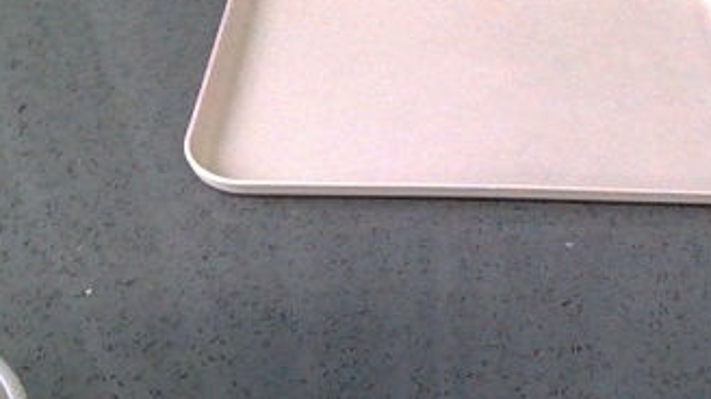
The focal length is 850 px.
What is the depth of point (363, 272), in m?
0.40
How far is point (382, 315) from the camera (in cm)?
38.3
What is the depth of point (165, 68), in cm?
49.9
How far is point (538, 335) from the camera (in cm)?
37.8
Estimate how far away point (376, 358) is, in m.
0.37
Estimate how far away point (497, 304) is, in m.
0.39
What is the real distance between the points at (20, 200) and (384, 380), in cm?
21.8
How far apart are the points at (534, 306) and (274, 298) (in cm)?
11.9
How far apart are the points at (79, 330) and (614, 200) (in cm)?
26.6
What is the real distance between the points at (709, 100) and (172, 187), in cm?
30.5
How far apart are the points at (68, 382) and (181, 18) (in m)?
0.27
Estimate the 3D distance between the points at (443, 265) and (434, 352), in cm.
5.1
